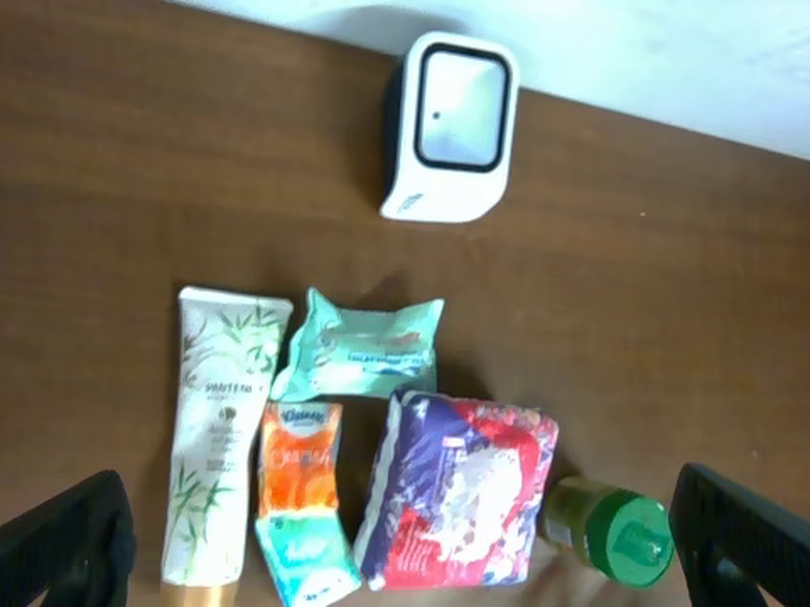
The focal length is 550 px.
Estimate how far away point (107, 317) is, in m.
0.370
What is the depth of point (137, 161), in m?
0.386
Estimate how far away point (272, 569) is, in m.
0.368
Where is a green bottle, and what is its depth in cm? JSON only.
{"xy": [603, 523], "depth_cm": 39.9}
